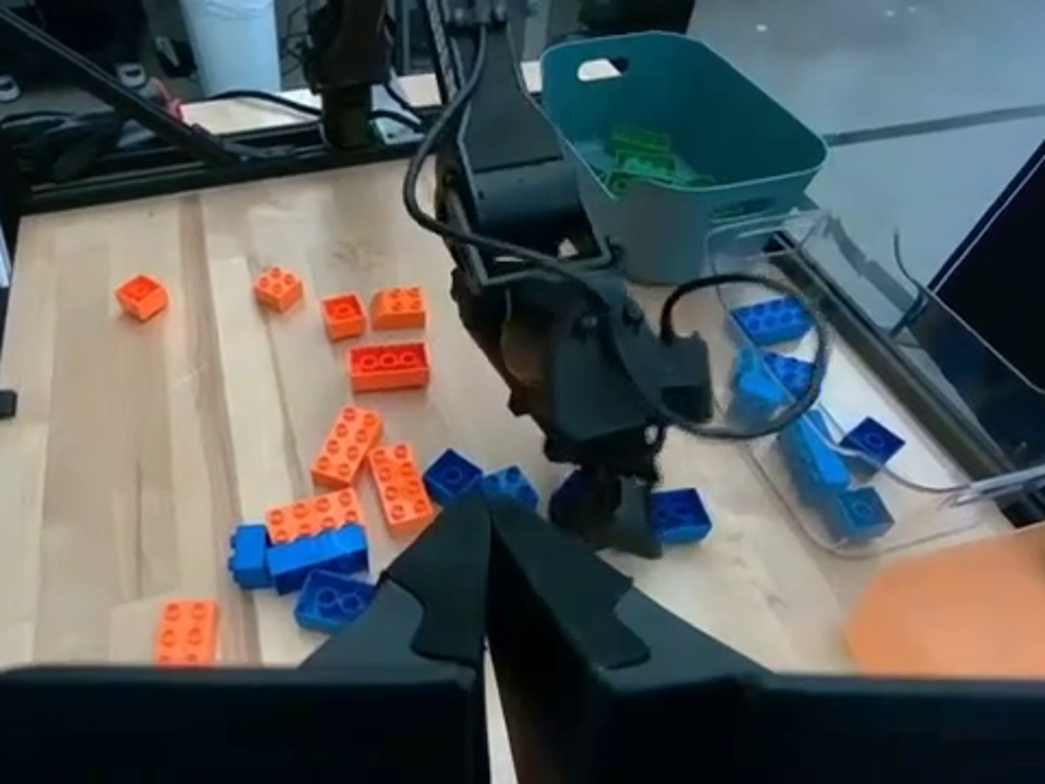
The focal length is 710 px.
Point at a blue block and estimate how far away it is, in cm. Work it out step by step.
Location: (334, 599)
Opposite edges: (325, 633), (341, 576)
Size in the image = √((341 − 325)² + (633 − 576)²) = 59 px
Physical size ≈ 3.5 cm
Distance = focal length × physical size ÷ size in the image = 710 × 3.5 ÷ 59 = 42.1 cm
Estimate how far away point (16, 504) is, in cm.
51.2
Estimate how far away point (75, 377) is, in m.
0.59
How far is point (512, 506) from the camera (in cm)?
10.0
